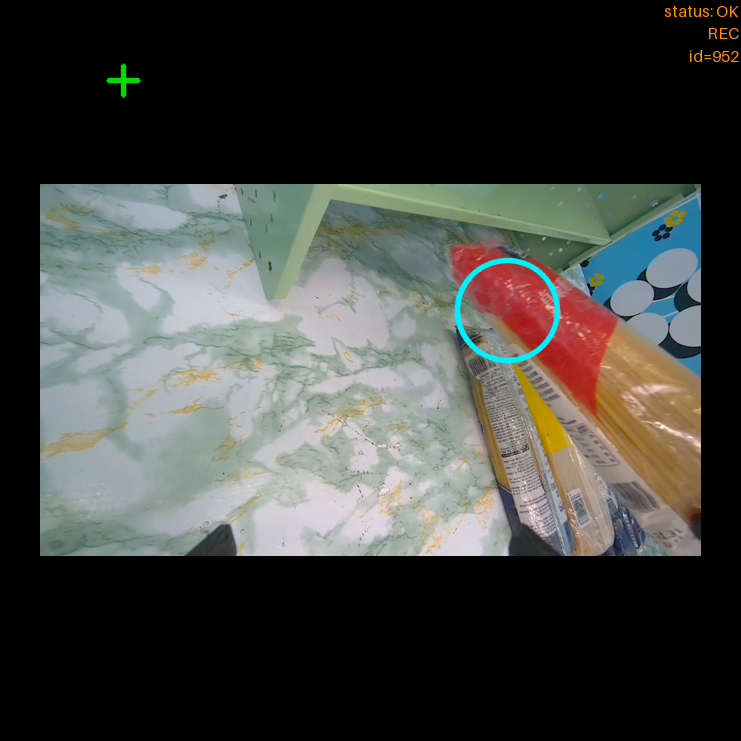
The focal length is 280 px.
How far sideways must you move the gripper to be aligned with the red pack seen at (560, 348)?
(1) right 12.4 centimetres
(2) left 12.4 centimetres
(1) right 12.4 centimetres
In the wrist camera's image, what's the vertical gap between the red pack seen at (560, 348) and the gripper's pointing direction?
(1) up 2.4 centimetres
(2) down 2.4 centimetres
(1) up 2.4 centimetres
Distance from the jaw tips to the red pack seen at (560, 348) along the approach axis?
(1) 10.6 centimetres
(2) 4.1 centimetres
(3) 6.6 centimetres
(1) 10.6 centimetres
